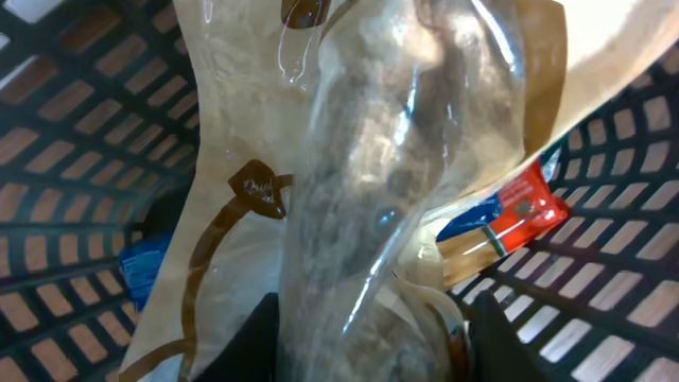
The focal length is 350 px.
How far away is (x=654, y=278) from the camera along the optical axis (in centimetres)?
16.2

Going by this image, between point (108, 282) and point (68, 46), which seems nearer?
point (68, 46)

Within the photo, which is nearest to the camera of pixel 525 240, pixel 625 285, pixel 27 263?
pixel 625 285

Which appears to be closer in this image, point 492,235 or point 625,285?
point 625,285

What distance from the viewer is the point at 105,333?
20.9cm

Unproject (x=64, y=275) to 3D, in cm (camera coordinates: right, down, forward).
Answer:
(-17.0, 5.1, 20.8)

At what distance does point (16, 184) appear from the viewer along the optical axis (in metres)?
0.178

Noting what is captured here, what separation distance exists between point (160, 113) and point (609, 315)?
0.894 feet

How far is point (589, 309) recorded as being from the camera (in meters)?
0.175

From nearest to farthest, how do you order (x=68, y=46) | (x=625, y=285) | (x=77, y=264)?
(x=68, y=46)
(x=625, y=285)
(x=77, y=264)

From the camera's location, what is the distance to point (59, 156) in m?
0.188

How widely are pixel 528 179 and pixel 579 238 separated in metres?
0.049

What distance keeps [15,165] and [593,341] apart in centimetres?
29.5

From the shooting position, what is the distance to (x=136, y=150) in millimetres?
227

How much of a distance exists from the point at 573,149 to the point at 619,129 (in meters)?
0.038

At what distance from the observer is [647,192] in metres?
0.207

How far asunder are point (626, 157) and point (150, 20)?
0.308 metres

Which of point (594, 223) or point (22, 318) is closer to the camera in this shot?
point (22, 318)

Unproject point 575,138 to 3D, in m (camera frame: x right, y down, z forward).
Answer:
(0.189, -0.043, 0.276)

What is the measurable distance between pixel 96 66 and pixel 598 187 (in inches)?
12.60

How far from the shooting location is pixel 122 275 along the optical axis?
238mm

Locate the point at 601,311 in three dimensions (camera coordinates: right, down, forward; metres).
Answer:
(0.128, 0.059, 0.169)

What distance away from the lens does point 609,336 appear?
0.155 metres
